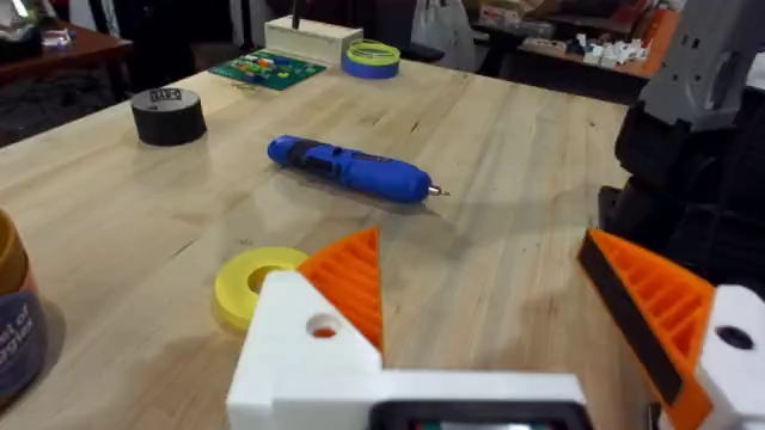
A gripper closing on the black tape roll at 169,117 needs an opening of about 8.1 centimeters.
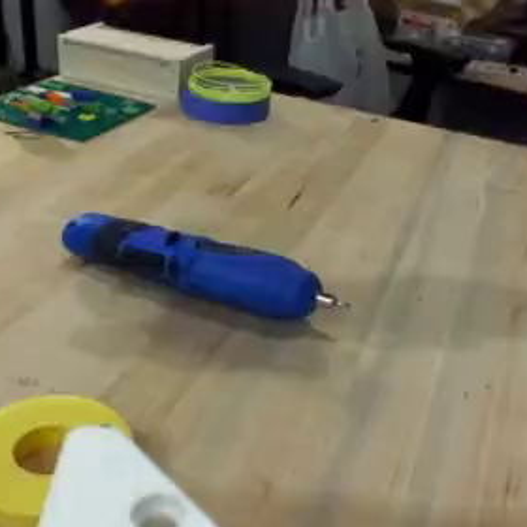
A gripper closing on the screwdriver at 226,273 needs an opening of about 4.3 centimeters.
